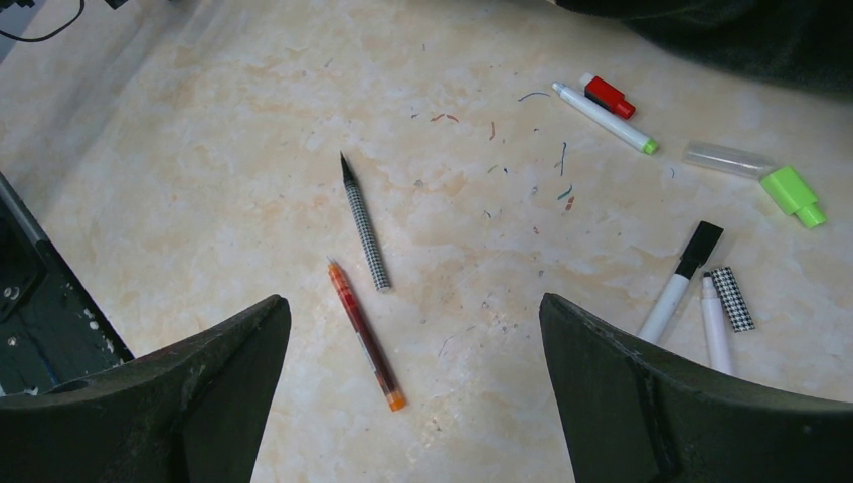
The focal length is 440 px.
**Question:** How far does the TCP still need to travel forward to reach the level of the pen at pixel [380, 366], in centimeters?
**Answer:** about 5 cm

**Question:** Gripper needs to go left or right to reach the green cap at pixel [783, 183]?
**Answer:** right

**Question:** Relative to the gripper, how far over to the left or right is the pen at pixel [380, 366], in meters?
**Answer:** left by 0.03 m

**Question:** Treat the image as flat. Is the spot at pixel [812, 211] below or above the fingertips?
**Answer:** above

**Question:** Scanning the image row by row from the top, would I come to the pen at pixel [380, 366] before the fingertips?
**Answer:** no

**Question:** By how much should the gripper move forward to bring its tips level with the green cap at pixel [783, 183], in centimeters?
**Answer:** about 10 cm

